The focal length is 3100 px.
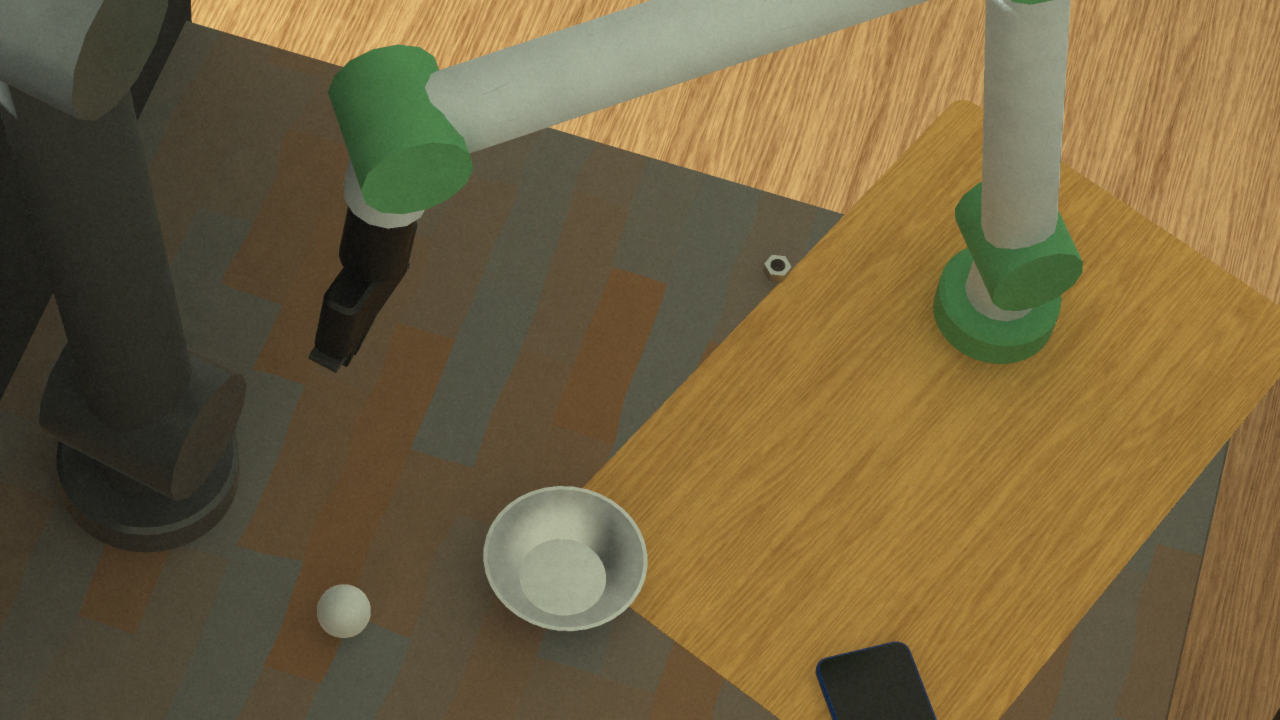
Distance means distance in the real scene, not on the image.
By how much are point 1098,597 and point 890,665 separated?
180 mm

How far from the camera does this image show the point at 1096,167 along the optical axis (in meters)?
3.537

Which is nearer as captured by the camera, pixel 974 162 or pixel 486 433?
pixel 486 433

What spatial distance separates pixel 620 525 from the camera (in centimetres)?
235.1

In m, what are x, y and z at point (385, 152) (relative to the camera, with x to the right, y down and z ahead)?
(-0.163, -0.133, 1.992)

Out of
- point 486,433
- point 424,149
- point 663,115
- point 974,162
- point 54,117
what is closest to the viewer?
point 54,117

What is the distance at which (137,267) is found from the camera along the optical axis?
2.023 meters

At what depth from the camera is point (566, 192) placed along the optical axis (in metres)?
2.544

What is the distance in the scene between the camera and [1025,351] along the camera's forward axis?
248.0cm

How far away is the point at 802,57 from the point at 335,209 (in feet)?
3.859

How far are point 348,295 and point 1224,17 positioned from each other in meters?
1.815

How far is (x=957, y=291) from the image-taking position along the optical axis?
248.4 cm

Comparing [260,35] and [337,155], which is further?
[260,35]

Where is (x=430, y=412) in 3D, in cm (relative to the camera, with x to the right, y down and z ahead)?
(-16.3, 4.1, 242.0)

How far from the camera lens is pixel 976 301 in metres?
2.469

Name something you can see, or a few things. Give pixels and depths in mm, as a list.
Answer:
- ball (343, 611): 2278 mm
- bowl (565, 558): 2356 mm

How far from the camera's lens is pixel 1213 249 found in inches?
137.41

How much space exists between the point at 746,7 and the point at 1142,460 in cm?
62.2
